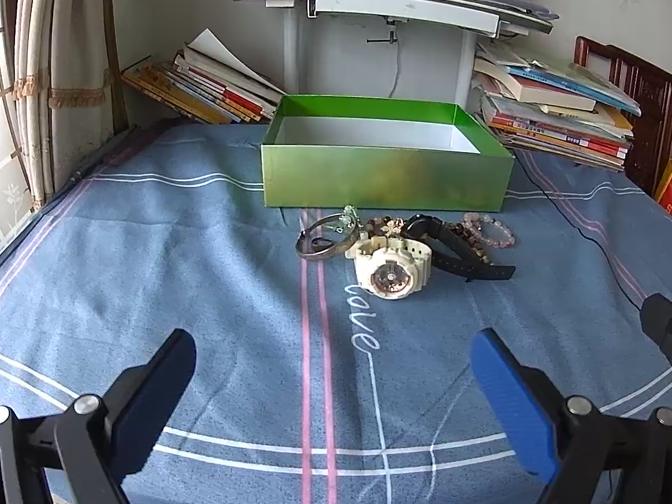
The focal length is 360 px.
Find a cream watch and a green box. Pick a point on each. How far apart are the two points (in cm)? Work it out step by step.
Cream watch: at (394, 268), depth ≈ 26.5 cm
Green box: at (330, 151), depth ≈ 34.3 cm
Difference across the image ≈ 11.7 cm
Depth difference = 34.3 - 26.5 = 7.8 cm
Total distance = √(difference across the image² + depth difference²) = √(11.7² + 7.8²) = 14.1 cm
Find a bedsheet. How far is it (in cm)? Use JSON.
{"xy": [333, 437], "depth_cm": 18.3}
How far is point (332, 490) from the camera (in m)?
0.156
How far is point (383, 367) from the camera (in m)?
0.225
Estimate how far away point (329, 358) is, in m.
0.229
